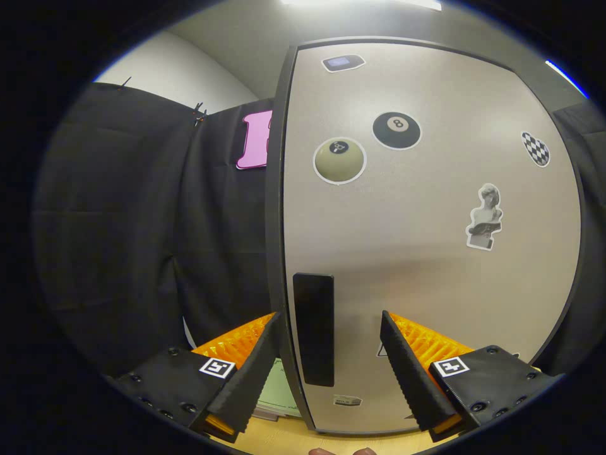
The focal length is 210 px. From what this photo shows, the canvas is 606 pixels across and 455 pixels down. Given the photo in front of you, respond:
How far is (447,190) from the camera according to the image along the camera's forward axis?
13.7 cm

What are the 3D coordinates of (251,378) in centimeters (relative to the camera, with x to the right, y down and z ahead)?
(-2.9, 8.1, 6.9)

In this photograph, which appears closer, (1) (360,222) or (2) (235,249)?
(1) (360,222)

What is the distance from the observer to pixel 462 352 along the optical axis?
0.198 ft

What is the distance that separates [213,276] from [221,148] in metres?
0.664

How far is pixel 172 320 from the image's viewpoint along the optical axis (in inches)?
30.74

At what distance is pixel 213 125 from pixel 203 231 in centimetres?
62.8

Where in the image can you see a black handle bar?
[314,328]

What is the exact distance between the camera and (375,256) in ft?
0.509

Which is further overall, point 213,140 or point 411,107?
point 213,140

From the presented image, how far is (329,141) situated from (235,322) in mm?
934

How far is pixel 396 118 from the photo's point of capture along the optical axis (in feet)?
0.484

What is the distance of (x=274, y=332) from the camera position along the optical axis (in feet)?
0.430

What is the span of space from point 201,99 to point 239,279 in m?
2.244

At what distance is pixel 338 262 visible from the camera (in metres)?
0.163

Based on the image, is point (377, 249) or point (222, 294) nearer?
point (377, 249)

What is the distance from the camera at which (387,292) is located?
0.152m

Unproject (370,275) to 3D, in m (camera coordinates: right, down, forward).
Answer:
(0.055, 0.045, 0.156)

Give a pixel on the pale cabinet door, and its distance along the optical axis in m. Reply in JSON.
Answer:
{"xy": [430, 253], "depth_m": 0.142}
